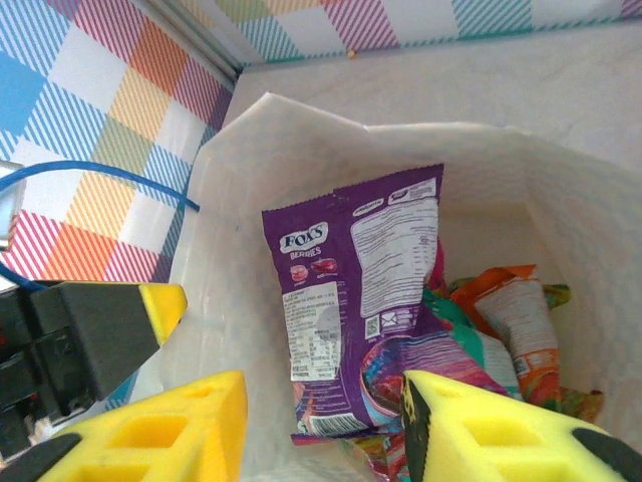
> As the camera sees it, on which side, left or right, is the crinkly orange packet located at 505,301 free to be touched without a sideways swipe also catching the purple packet located at 353,250?
Options: left | right
right
> Turning the picture 90 degrees clockwise into portrait, which half would hold the crinkly orange packet located at 505,301, the bottom or top?
Options: bottom | top
bottom
